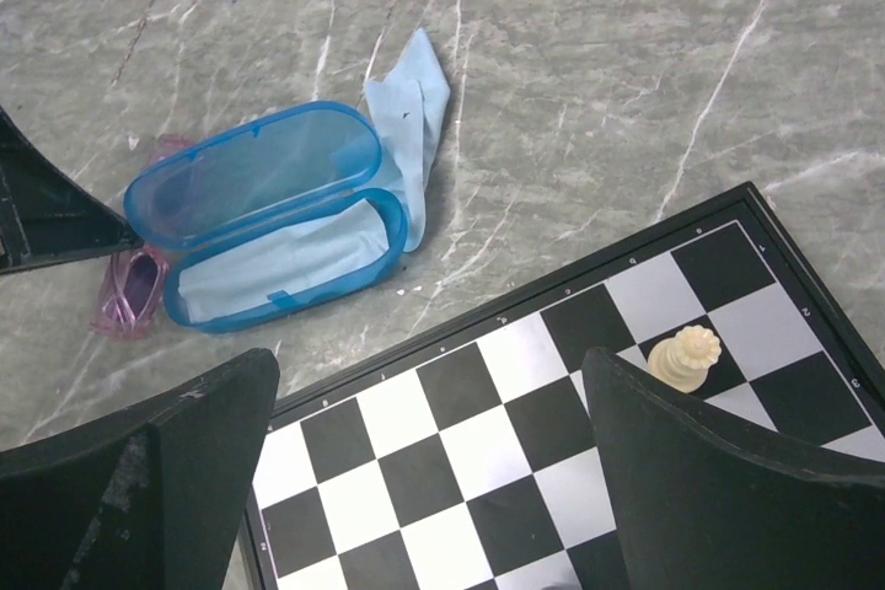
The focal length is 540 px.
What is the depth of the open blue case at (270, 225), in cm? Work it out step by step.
Physical span ≈ 10.8 cm
Edges: (235, 127), (300, 309)
Span in pixels = √((300 − 235)² + (309 − 127)²) = 193 px
Depth = focal length × physical span ÷ span in pixels = 540 × 10.8 ÷ 193 = 30.2 cm
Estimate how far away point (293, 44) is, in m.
0.39
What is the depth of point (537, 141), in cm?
32.2
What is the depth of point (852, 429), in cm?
22.5
